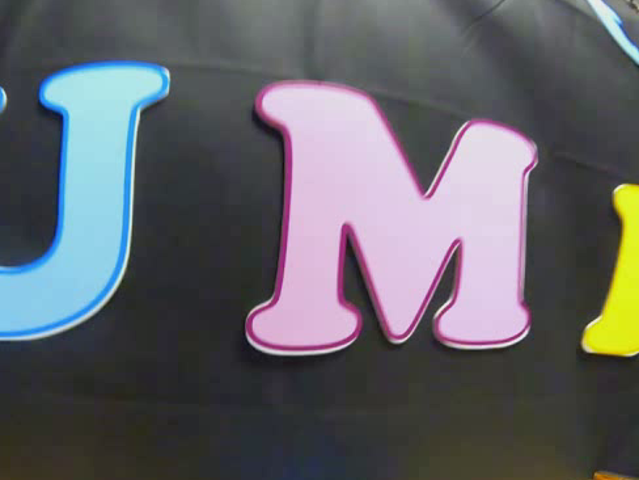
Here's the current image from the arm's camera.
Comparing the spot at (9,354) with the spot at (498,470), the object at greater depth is the spot at (498,470).
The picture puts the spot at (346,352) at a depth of 40.8 cm.
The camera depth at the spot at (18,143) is 34.1 cm.
